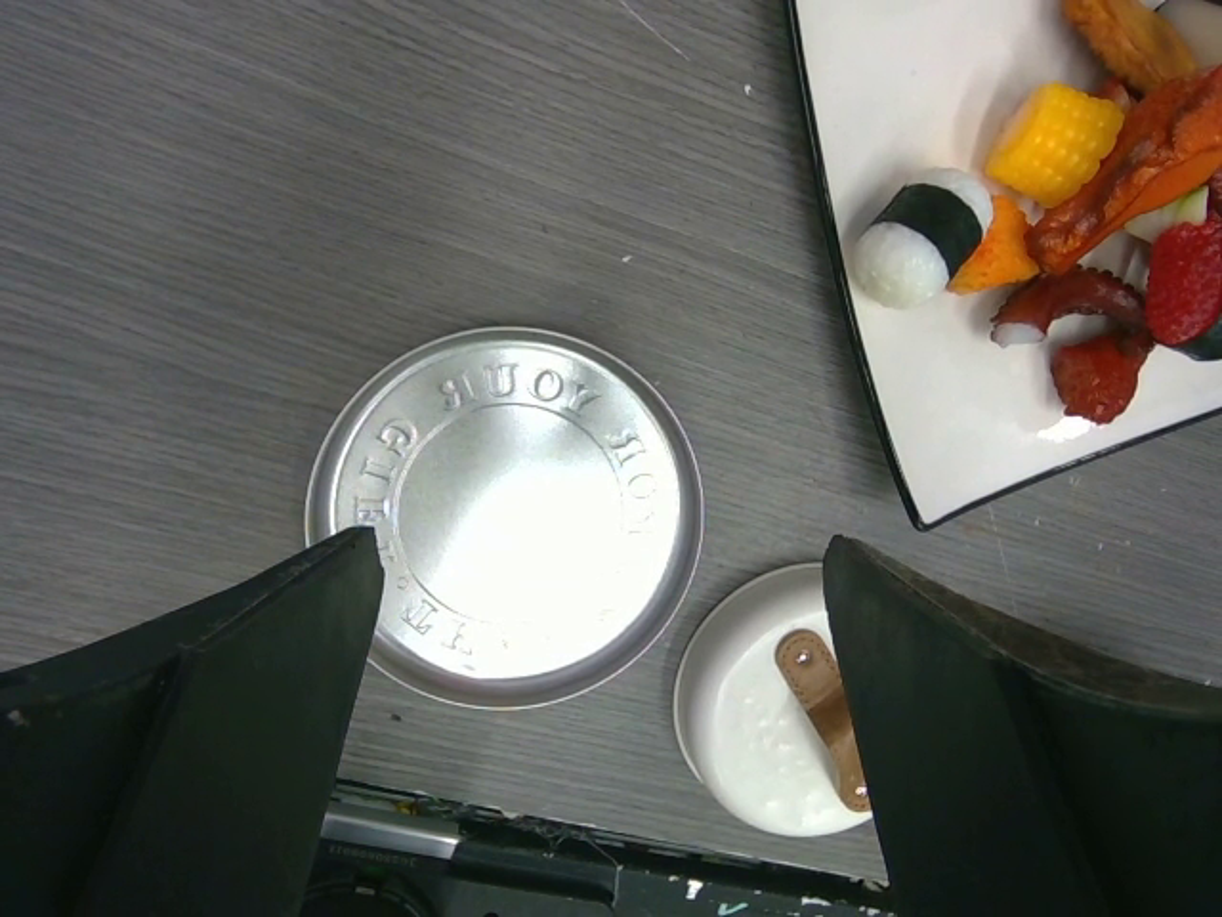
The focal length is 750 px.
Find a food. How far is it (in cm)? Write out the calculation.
Position in the image: (1051, 148)
Edge pixels: (1014, 118), (1099, 166)
Span in pixels = √((1099 - 1014)² + (166 - 118)²) = 98 px
Physical span ≈ 3.1 cm
Depth = focal length × physical span / span in pixels = 750 × 3.1 / 98 = 23.7 cm
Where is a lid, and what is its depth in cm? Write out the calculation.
Position in the image: (524, 478)
Edge pixels: (422, 349), (599, 681)
Span in pixels = √((599 - 422)² + (681 - 349)²) = 376 px
Physical span ≈ 14.1 cm
Depth = focal length × physical span / span in pixels = 750 × 14.1 / 376 = 28.1 cm
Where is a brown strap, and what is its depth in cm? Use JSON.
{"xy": [808, 667], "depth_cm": 27.5}
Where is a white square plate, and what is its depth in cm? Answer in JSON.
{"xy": [913, 85], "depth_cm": 25.9}
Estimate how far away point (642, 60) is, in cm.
25.4
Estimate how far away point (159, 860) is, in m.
0.077
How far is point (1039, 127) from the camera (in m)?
0.245
